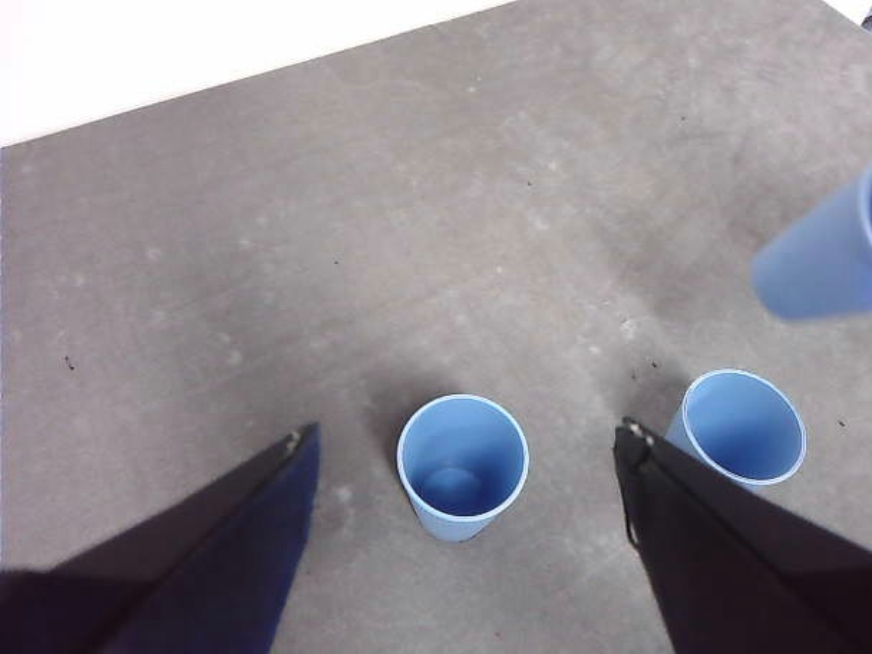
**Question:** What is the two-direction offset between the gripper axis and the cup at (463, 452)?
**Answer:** 0.4 centimetres to the left, then 20.1 centimetres down

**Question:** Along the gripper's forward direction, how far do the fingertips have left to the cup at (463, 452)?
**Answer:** 30.9 centimetres

